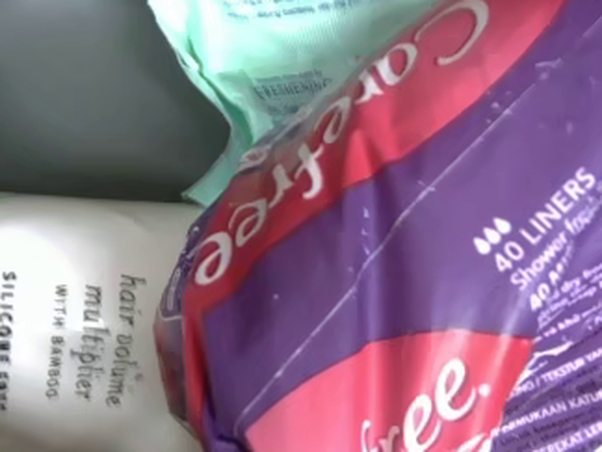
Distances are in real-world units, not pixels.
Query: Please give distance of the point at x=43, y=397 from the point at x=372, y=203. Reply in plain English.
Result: Around 7.2 centimeters, point to point.
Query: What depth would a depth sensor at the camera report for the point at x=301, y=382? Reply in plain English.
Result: Its depth is about 6.6 centimeters.
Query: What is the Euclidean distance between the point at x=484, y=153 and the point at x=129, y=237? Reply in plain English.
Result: roughly 7.0 centimeters
